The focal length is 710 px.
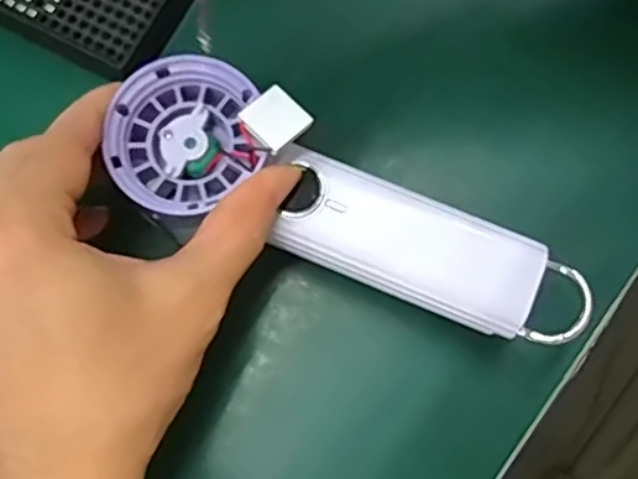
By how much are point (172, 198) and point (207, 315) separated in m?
0.06

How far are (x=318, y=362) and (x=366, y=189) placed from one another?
0.266 ft

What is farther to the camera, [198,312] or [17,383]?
[198,312]

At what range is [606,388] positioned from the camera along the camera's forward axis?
17.76 inches

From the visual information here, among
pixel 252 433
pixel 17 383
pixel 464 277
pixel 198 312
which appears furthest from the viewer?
pixel 252 433

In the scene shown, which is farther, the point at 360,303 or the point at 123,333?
the point at 360,303

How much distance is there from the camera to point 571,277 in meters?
0.28

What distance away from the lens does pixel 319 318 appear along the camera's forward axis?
310mm

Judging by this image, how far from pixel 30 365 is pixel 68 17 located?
0.611 feet

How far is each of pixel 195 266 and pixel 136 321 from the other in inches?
1.12

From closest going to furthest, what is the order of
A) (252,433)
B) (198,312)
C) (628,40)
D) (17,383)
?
(17,383), (198,312), (252,433), (628,40)

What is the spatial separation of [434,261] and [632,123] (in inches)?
5.44

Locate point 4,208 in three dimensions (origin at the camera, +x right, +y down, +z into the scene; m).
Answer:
(-0.094, -0.009, 0.210)

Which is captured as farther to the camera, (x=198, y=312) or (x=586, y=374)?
(x=586, y=374)

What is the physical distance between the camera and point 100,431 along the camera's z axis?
0.695ft

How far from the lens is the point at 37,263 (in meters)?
0.21

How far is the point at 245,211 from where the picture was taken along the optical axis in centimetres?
25.2

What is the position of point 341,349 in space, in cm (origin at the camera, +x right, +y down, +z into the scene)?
(1.0, 4.8, 31.1)

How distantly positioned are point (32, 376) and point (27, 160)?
73 mm

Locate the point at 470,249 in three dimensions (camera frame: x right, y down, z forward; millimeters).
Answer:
(58, 4, 274)

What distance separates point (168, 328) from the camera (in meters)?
0.23

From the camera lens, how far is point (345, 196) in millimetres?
276

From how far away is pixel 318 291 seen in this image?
31.1cm
